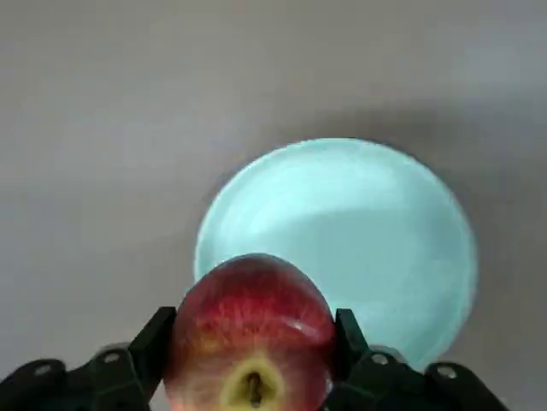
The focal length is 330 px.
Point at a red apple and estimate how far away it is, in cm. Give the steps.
Location: (252, 338)
Edges: (173, 333), (334, 333)
Apparent size = 334 - 173 = 161 px
Actual size ≈ 6.1 cm
Distance = focal length × actual size / apparent size = 330 × 6.1 / 161 = 12.5 cm
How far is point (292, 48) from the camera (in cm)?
23.3
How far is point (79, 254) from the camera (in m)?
0.280
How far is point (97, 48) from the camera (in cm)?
24.4
